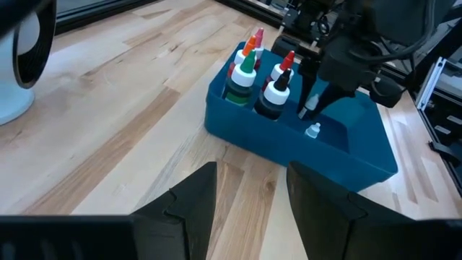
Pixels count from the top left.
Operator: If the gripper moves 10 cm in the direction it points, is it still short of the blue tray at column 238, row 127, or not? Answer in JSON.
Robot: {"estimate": true}
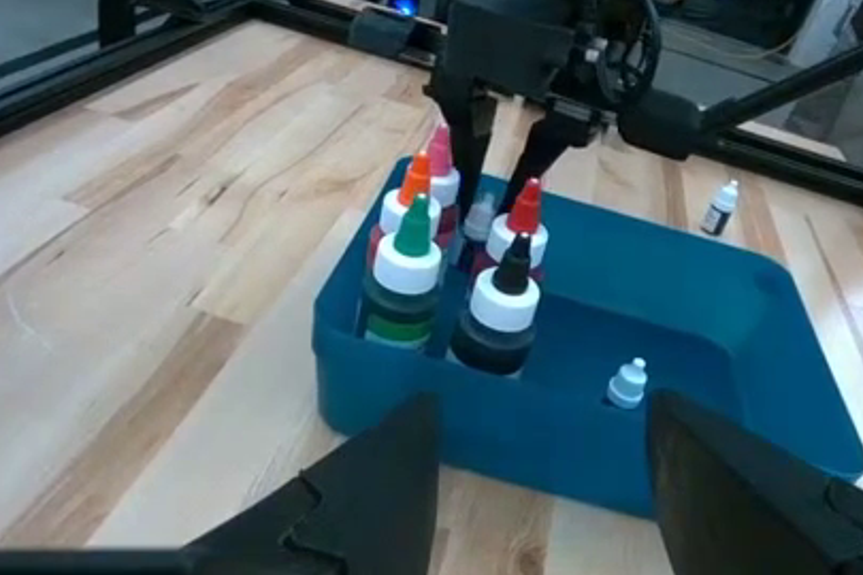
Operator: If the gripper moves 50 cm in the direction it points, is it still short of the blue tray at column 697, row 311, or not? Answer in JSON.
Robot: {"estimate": false}
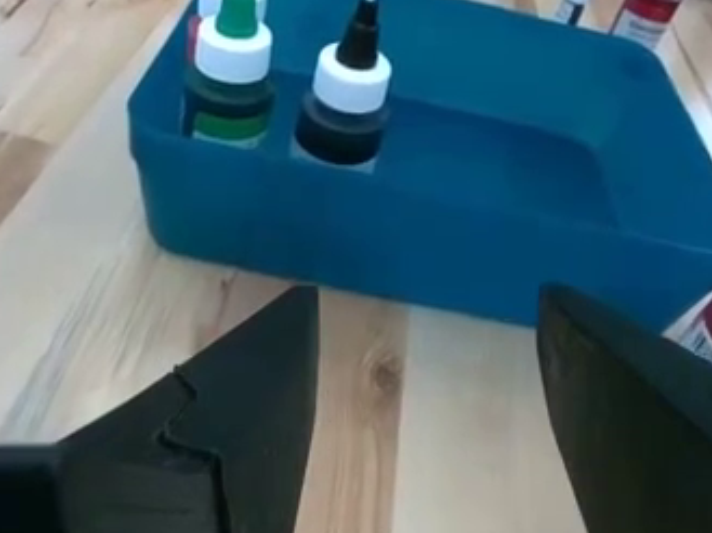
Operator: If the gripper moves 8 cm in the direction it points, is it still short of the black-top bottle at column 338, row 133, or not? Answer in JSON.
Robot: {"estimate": true}
